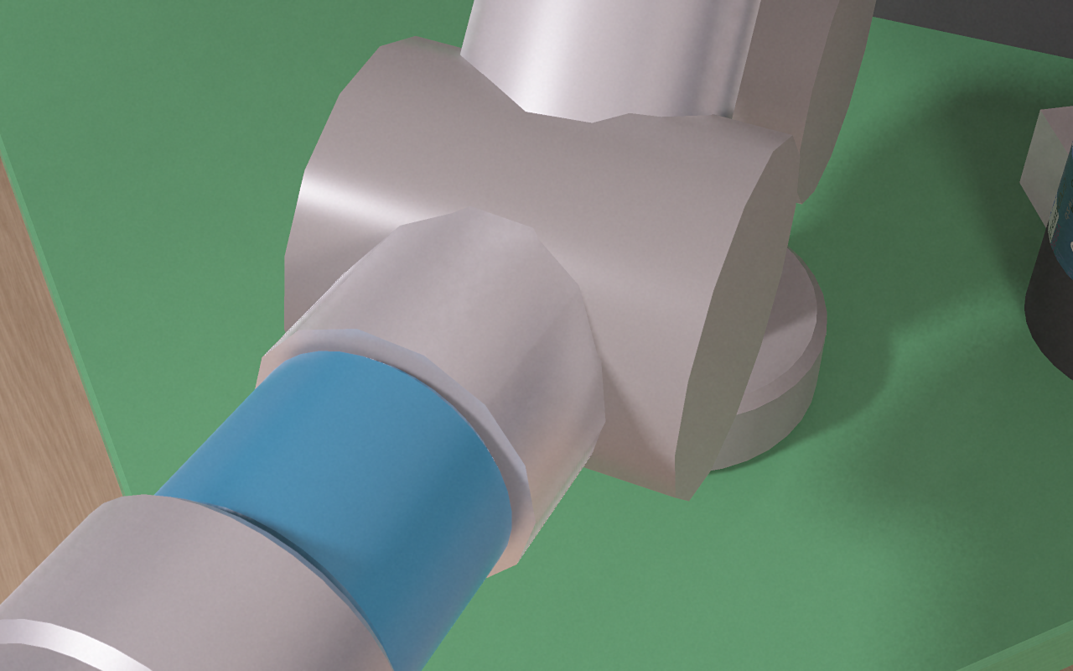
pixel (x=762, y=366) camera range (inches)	21.5
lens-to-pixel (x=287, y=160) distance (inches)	26.5
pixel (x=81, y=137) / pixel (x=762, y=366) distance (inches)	12.4
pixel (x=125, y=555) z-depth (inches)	9.8
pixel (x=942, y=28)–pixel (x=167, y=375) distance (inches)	15.1
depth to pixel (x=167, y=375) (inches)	23.3
